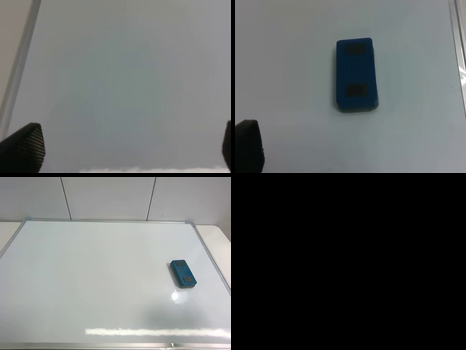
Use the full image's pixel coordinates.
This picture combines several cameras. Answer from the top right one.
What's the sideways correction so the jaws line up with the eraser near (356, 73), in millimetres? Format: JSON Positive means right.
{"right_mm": -20}
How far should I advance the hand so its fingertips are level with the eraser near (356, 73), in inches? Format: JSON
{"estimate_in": 10.6}
